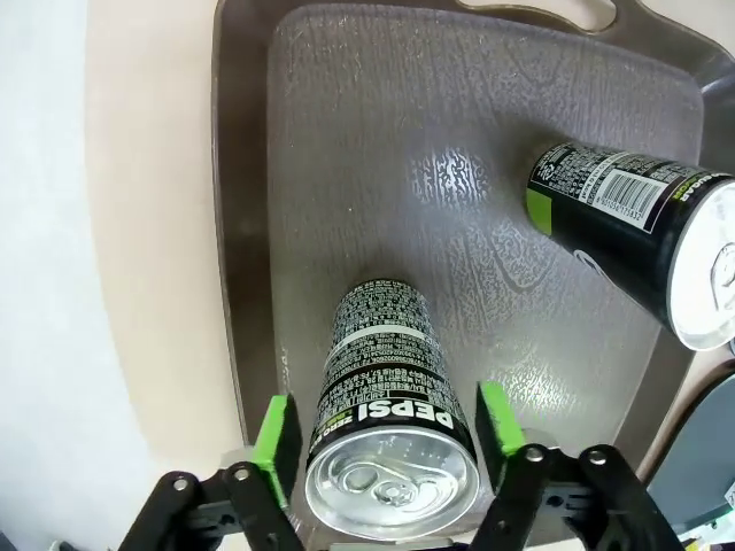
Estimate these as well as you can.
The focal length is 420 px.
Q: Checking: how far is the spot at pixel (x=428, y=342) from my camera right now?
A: 15.4 cm
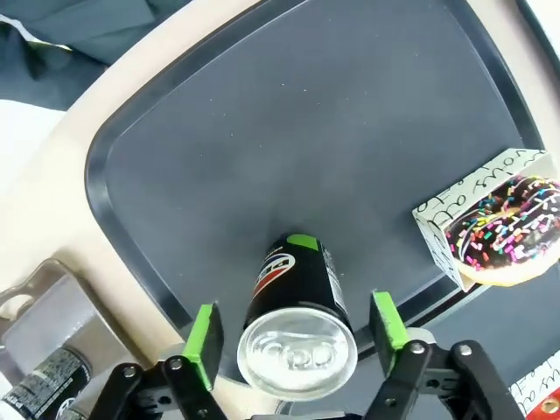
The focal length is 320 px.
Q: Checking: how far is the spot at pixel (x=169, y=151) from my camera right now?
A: 22.4 cm
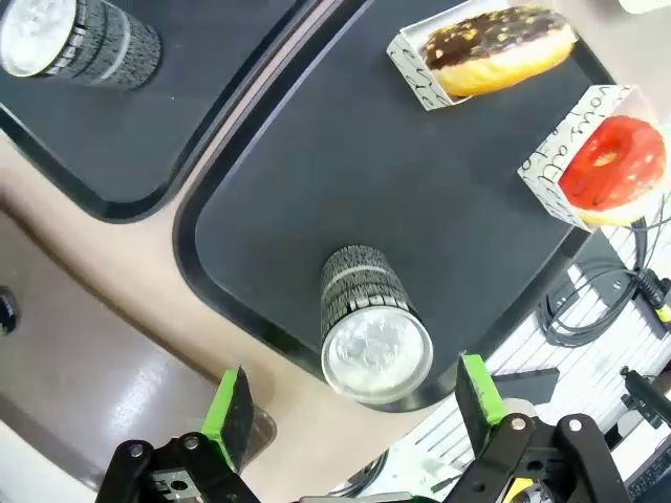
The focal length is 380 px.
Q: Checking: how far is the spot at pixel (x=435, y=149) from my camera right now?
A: 25.3 cm
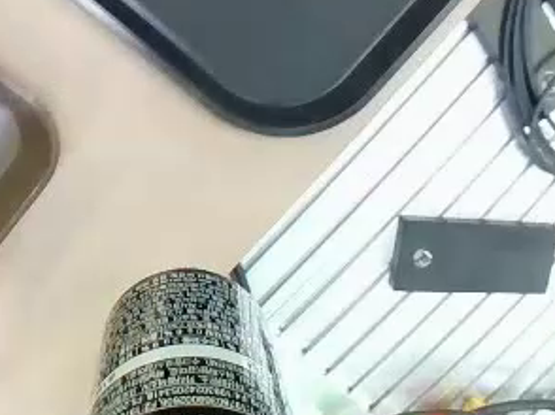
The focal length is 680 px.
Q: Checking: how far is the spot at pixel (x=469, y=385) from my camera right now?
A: 62.6 cm
